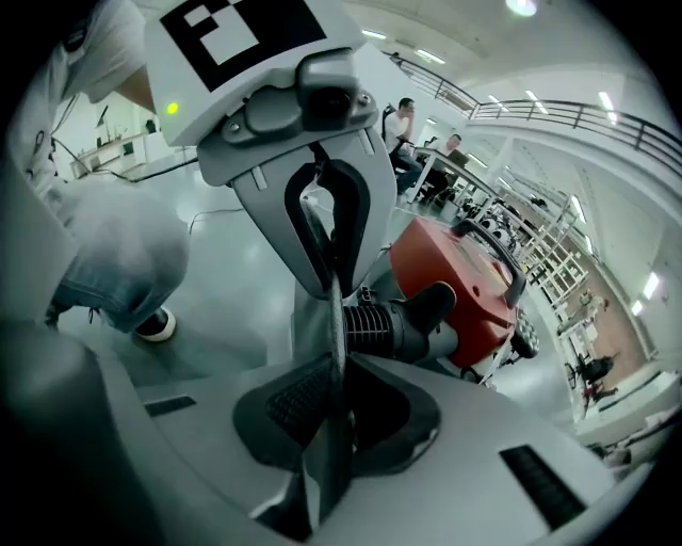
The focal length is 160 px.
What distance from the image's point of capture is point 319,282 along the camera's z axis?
0.126m

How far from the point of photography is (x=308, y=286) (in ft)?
0.415

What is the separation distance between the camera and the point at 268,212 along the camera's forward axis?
0.104m

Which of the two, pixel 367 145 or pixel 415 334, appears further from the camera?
pixel 415 334

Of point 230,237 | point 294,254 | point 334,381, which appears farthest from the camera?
point 230,237

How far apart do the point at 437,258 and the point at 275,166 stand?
17.4 centimetres

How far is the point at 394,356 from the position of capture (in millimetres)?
135

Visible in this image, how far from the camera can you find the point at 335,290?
0.128 meters

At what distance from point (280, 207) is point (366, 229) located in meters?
0.065

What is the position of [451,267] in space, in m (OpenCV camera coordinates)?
(0.113, -0.007, 0.149)

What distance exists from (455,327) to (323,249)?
0.546 ft

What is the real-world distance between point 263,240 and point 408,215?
1421 mm

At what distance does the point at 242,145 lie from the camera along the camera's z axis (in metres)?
0.089

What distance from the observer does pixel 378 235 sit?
0.123m

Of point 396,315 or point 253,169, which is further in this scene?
point 396,315

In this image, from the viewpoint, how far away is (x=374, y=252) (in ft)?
0.416

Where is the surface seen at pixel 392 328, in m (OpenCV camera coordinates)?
(0.044, 0.048, 0.133)
